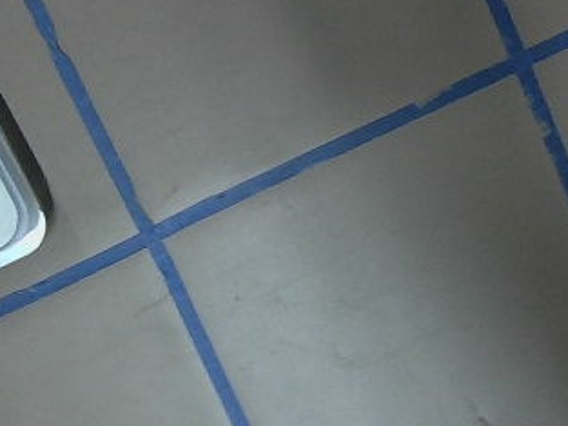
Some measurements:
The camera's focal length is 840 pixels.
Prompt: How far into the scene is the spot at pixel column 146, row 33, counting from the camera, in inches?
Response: That's 19.4 in.

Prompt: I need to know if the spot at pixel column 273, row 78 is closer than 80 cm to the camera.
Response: Yes

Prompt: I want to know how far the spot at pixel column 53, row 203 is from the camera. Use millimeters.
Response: It's 508 mm away.

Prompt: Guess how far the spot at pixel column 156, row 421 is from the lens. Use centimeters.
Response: Roughly 52.4 cm from the viewpoint.

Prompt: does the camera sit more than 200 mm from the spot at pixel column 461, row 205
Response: Yes

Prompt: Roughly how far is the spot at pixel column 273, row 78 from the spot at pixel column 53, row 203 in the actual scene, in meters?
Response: They're about 0.152 m apart.

